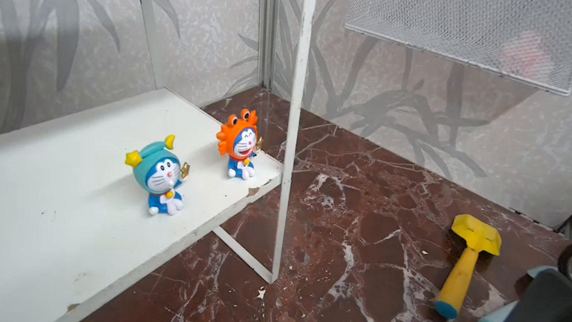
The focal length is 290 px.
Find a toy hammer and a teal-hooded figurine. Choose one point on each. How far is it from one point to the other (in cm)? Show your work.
Toy hammer: at (481, 237), depth ≈ 41.6 cm
Teal-hooded figurine: at (159, 172), depth ≈ 18.4 cm
Gap in the image plane ≈ 36.8 cm
Depth gap = 41.6 - 18.4 = 23.2 cm
Total distance = √(gap in the image plane² + depth gap²) = √(36.8² + 23.2²) = 43.5 cm
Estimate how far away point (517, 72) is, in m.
0.39
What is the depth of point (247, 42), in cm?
73.0
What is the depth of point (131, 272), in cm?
17.3
